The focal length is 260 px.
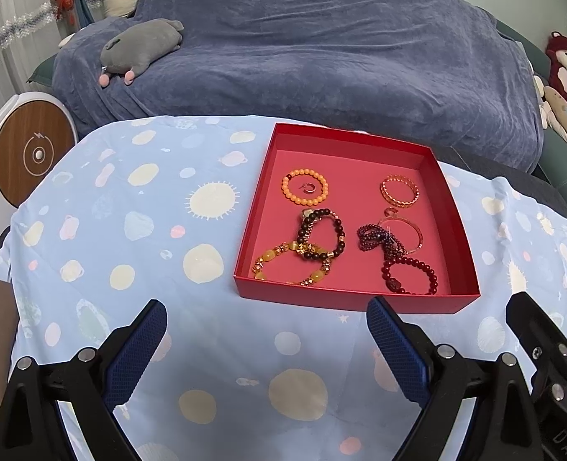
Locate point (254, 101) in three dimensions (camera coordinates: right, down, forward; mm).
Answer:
(-91, -430, 777)

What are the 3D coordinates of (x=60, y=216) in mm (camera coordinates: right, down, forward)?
(-351, -21, 295)

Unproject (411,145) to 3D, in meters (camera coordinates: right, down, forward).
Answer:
(0.193, -0.125, 0.336)

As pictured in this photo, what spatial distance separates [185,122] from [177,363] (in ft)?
1.389

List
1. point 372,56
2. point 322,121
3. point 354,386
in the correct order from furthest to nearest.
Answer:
1. point 372,56
2. point 322,121
3. point 354,386

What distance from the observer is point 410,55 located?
84.9cm

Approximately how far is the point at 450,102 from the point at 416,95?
154 mm

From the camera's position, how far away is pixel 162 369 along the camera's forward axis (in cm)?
19.4

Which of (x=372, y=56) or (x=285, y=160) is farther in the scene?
(x=372, y=56)

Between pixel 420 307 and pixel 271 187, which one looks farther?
pixel 271 187

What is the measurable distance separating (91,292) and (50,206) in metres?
0.225

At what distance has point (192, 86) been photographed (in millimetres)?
754

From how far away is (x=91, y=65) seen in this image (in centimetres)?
67.6

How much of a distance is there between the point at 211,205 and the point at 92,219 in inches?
7.23

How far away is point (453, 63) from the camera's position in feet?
2.688

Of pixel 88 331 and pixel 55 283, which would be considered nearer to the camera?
pixel 88 331

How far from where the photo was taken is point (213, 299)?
24.2 centimetres

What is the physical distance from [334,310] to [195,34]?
1.354 meters

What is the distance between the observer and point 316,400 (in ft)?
0.616

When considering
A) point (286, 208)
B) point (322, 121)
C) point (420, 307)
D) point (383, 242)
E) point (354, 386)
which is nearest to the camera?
point (354, 386)

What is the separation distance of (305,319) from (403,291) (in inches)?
4.23

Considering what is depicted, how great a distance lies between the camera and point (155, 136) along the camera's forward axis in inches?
16.38

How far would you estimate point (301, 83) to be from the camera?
0.743m
